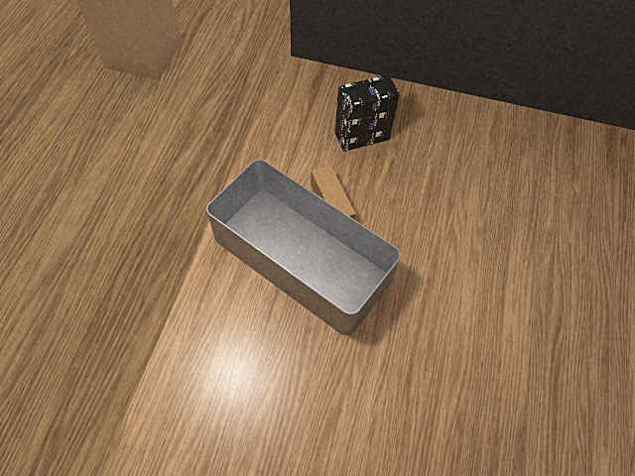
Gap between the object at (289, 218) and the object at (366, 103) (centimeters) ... 18.9 cm
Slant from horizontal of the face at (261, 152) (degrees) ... 0°
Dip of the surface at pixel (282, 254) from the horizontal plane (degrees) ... 0°
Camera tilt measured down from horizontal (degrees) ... 61°
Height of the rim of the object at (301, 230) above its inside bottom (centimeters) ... 10.7 cm
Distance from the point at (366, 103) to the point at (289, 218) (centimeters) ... 28.4 cm
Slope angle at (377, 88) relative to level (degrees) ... 0°
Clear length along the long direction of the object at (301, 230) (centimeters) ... 34.3 cm
